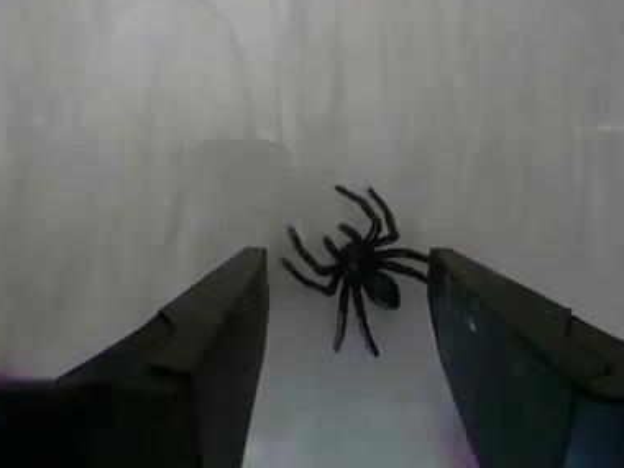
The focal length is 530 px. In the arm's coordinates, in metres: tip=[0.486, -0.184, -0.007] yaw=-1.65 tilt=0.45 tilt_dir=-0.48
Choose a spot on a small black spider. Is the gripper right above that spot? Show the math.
Small black spider: pixel (355, 268)
Where the gripper would land: (349, 270)
Offset right in the picture ≈ -0.002 m
Offset up in the picture ≈ 0.001 m
Picture right, in the arm's axes = (cos(yaw), sin(yaw)) = (cos(-1.65), sin(-1.65)) = (-0.079, -0.997)
Picture up, in the arm's axes = (-sin(yaw), cos(yaw)) = (0.997, -0.079)
Move = offset right × picture right + offset up × picture up = -0.002 × (-0.079, -0.997) + 0.001 × (0.997, -0.079) = (0.001, 0.002) m
New position = tip + move = (0.486, -0.184) + (0.001, 0.002) = (0.487, -0.182) m
Length of the move = √(0.001² + 0.002²) = 0.002 m
Lined up (within 0.02 m)? 0.002 < 0.02, so yes
